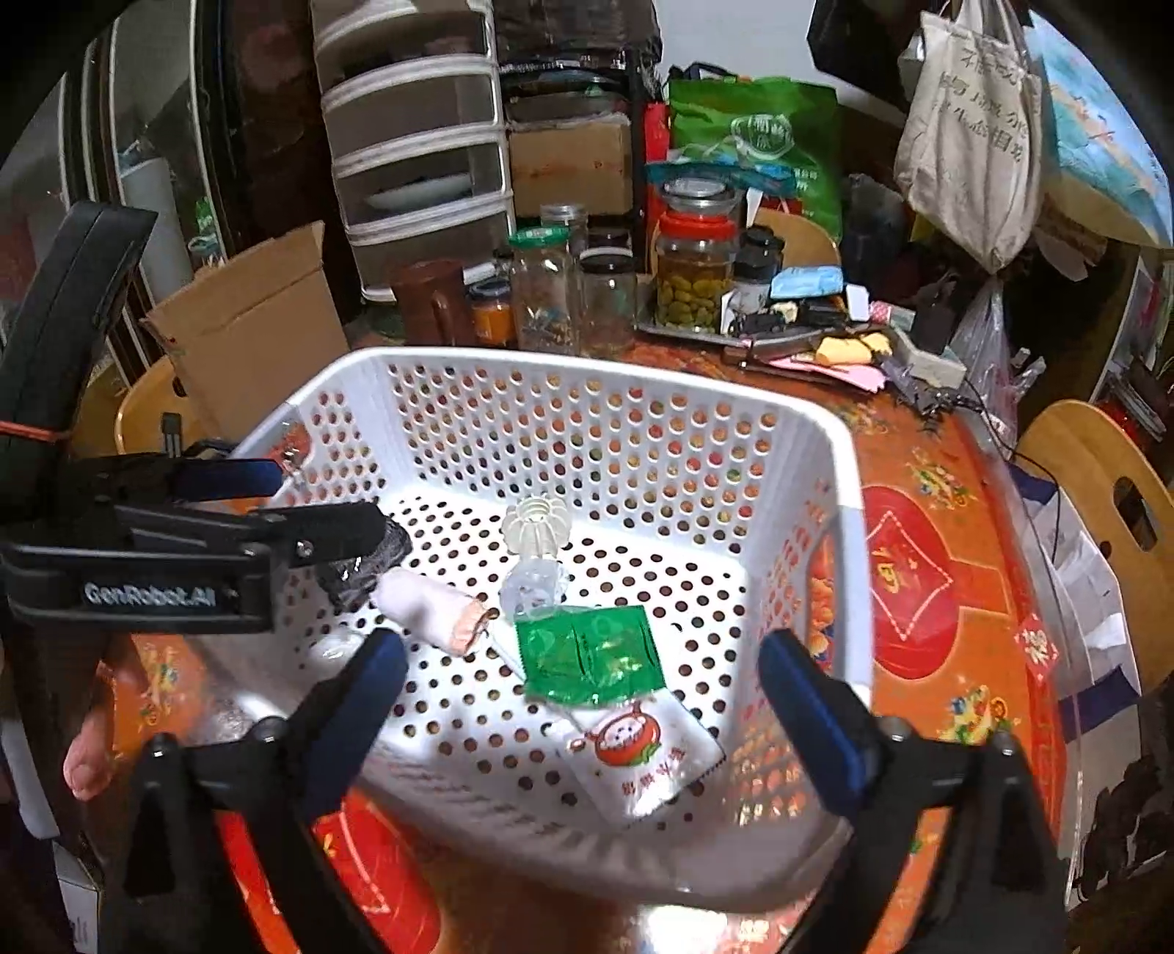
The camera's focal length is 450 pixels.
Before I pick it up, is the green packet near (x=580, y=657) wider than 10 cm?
Nope.
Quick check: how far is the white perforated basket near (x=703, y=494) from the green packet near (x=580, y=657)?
11.7 cm.
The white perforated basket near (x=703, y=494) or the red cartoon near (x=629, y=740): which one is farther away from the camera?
The white perforated basket.
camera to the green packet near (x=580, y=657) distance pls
20.9 cm.
